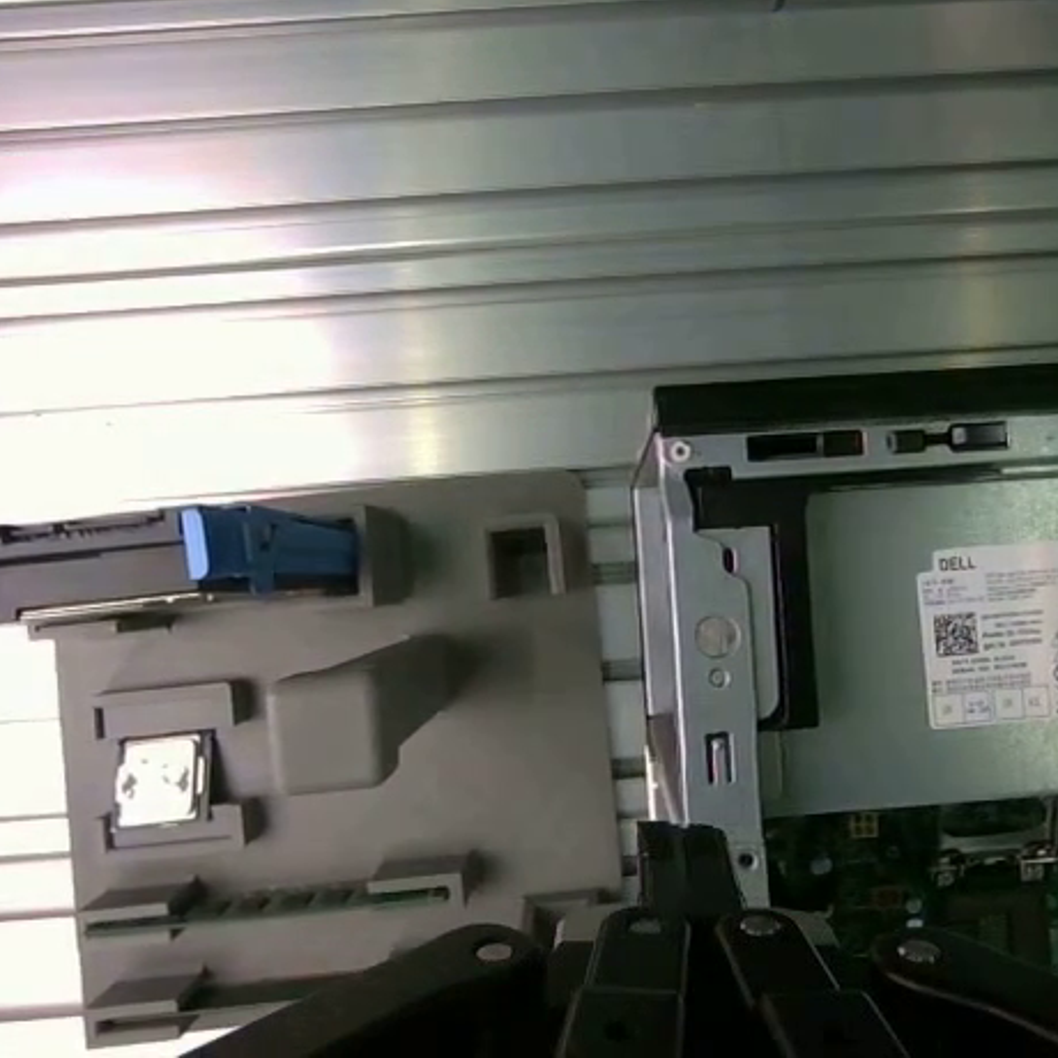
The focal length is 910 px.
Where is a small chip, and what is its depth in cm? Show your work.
Location: (164, 769)
Endpoints: (116, 780), (205, 780)
Apparent span = 205 - 116 = 89 px
Real span ~ 3.5 cm
Depth = focal length * real span / apparent span = 910 * 3.5 / 89 = 35.8 cm
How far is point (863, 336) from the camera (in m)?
0.38
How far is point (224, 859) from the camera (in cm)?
36.1
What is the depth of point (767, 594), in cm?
20.4
